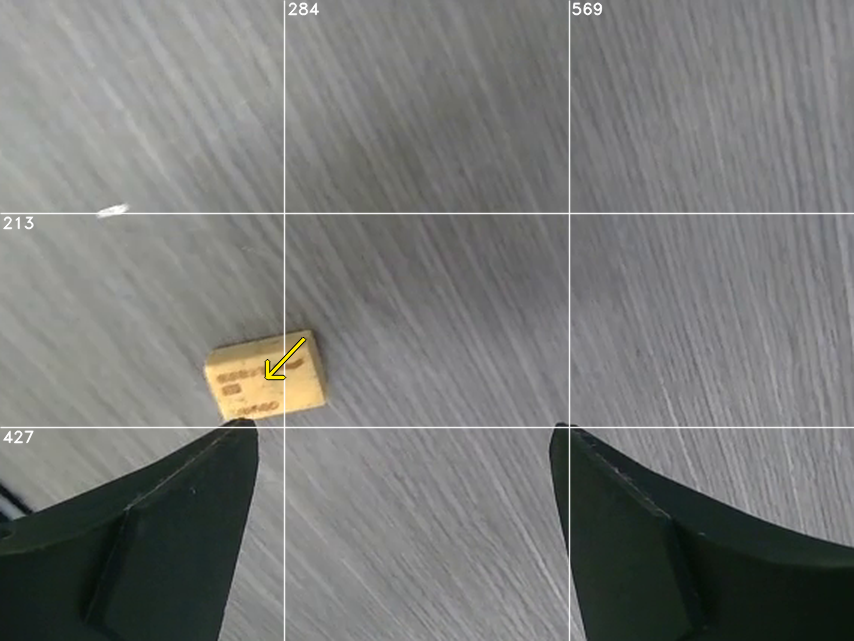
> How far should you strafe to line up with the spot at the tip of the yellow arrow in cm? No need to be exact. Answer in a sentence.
The side offset from the fingertips to the spot at the tip of the yellow arrow works out to 4 centimeters to the left.
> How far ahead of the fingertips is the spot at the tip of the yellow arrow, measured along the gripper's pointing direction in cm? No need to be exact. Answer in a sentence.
Along the gripper's pointing direction, the spot at the tip of the yellow arrow lies ahead of the fingertips by 3 centimeters.
